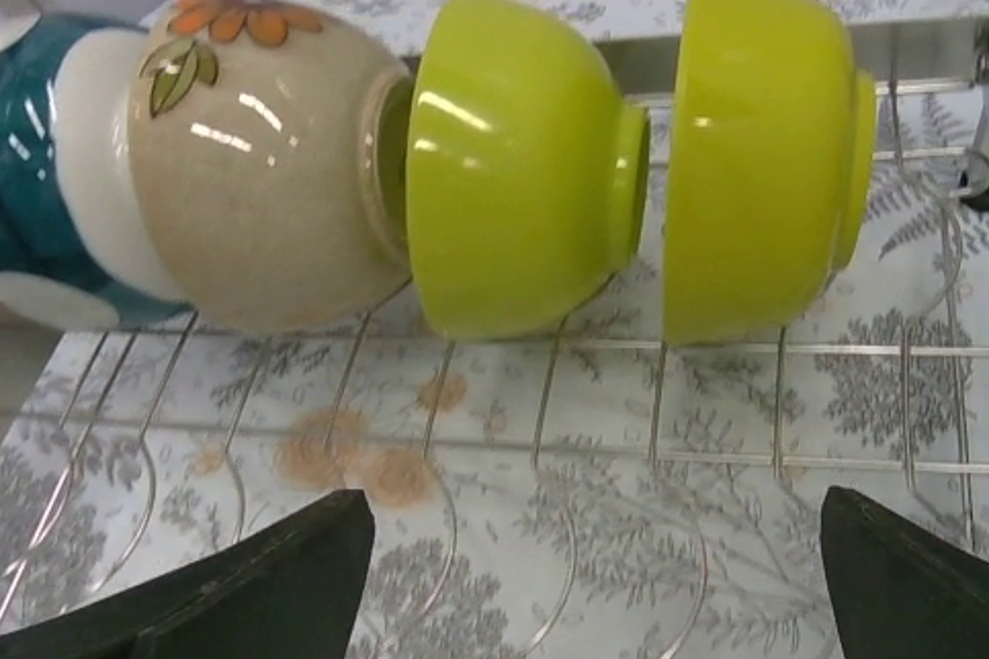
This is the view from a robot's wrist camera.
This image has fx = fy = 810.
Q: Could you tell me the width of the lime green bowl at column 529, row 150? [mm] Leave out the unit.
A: 71
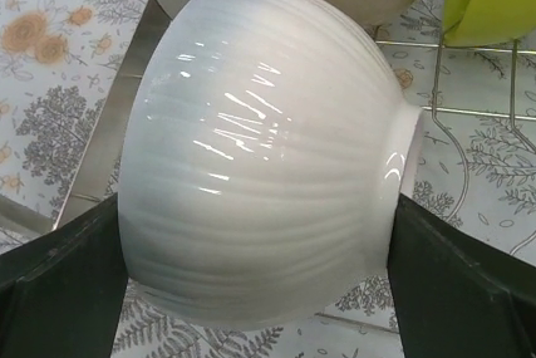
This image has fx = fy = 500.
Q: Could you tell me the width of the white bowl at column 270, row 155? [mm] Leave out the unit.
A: 72
